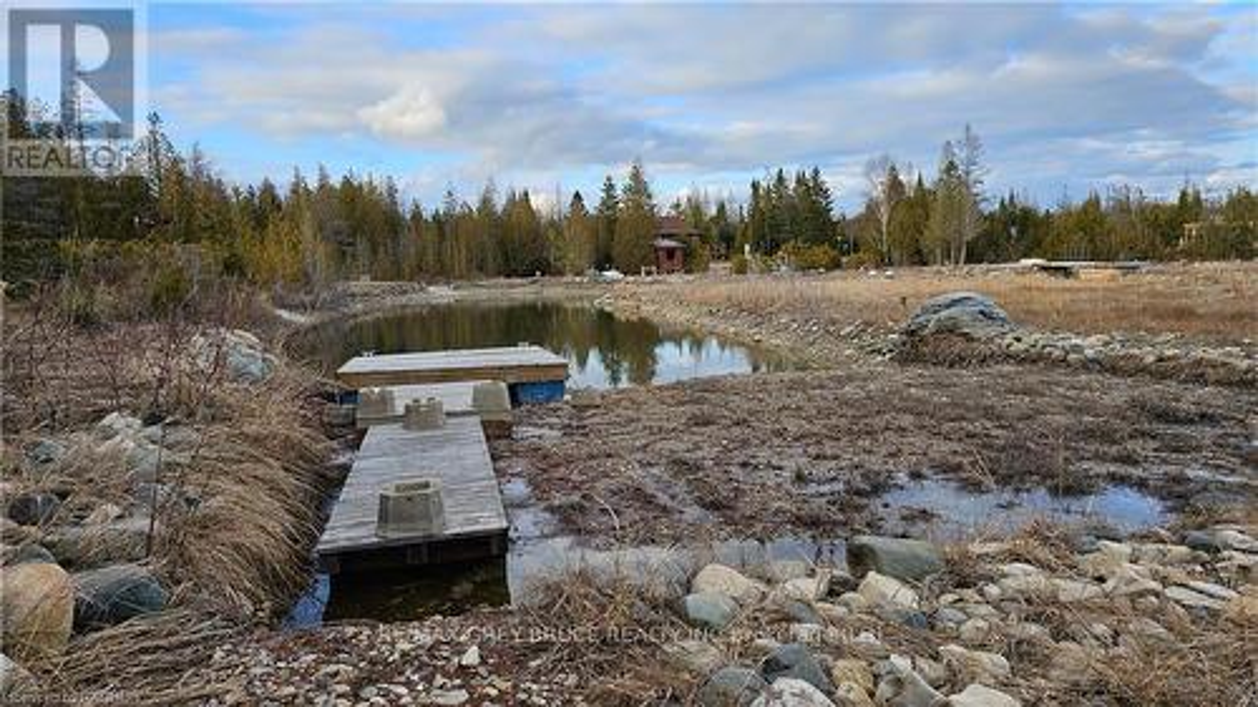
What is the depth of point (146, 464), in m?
5.240
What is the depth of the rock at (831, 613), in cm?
391.3
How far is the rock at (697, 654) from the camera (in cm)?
341.8
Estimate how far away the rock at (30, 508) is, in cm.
429.7
